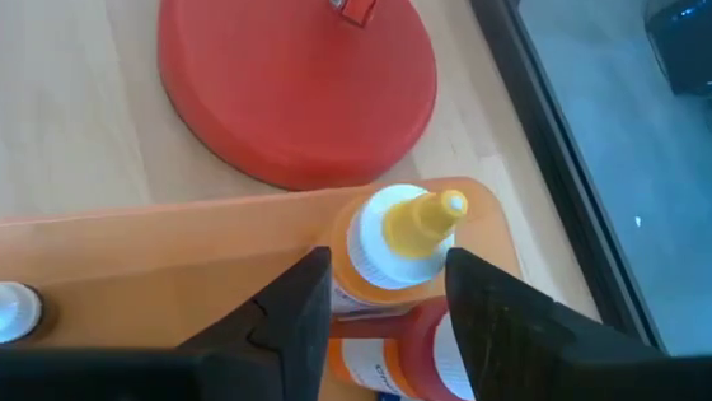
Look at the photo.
Figure out whether the point at (426, 374) or the point at (165, 38) is nearer the camera. the point at (426, 374)
The point at (22, 139) and the yellow-tipped bottle at (390, 248): which is further from the camera? the point at (22, 139)
What's the camera depth reading for the point at (62, 131) (cm)? 17.4 cm
